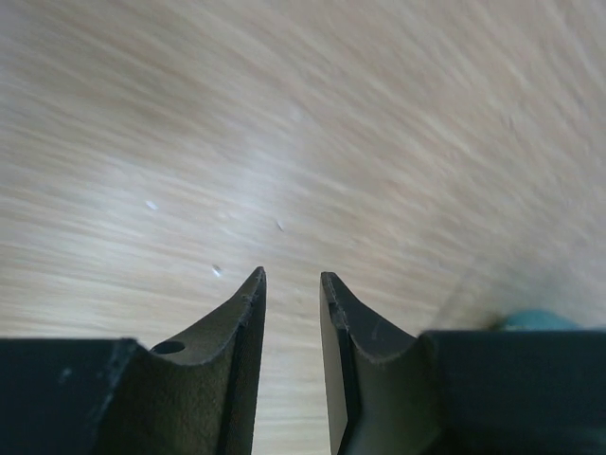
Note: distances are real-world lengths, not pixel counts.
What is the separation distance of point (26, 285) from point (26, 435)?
0.22 meters

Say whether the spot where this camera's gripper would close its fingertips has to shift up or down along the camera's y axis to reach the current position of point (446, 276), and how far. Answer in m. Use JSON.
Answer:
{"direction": "down", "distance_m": 0.027}

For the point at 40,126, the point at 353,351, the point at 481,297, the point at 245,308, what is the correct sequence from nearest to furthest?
the point at 353,351 < the point at 245,308 < the point at 40,126 < the point at 481,297

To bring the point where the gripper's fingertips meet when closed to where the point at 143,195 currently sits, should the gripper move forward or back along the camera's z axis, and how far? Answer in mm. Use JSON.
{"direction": "forward", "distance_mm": 55}

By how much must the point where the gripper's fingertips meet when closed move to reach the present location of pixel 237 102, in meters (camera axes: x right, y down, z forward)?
(-0.033, -0.087, 0.052)

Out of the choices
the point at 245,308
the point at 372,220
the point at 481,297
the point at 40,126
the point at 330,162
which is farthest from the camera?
the point at 481,297

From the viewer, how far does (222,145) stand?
0.686 ft

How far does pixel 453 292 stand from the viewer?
37.5 centimetres

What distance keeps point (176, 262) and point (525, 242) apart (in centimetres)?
34.8

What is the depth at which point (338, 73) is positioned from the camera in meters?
0.22

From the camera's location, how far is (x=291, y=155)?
0.754 feet

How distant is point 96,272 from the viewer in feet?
0.70

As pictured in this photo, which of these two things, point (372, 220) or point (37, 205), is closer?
point (37, 205)

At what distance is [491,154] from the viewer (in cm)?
30.4

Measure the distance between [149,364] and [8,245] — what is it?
0.663 ft

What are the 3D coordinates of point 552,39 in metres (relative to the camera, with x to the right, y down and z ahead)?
(0.185, -0.141, 0.273)

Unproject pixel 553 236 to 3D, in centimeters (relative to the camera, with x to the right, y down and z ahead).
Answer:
(27.5, 0.8, 40.6)

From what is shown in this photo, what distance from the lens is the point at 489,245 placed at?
1.188 feet

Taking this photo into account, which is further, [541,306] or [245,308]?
[541,306]

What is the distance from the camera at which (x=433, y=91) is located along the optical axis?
25.1 centimetres

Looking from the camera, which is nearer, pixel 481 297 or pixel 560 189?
pixel 560 189

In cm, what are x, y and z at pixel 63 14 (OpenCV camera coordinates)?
(-10.1, -9.1, 15.5)

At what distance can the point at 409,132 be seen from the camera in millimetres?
259

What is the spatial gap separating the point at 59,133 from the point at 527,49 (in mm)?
307

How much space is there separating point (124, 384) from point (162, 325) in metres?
0.24

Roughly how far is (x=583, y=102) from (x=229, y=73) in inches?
12.36

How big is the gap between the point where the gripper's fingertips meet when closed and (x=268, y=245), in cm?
10.7
